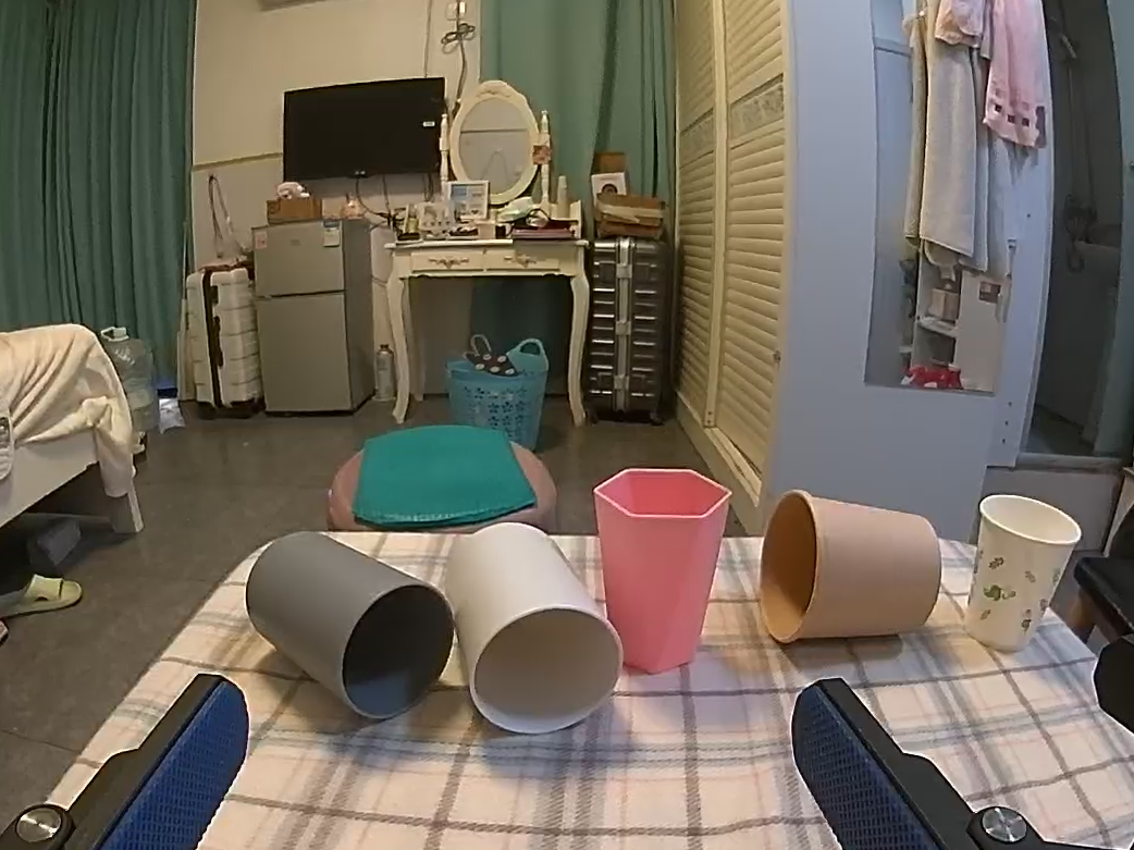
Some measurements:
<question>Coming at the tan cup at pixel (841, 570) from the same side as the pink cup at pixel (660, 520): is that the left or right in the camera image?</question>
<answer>left</answer>
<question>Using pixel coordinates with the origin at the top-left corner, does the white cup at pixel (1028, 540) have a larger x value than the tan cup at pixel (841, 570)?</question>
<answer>yes</answer>
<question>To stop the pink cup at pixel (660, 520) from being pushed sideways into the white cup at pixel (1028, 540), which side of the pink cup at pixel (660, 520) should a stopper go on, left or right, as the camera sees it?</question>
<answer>right</answer>
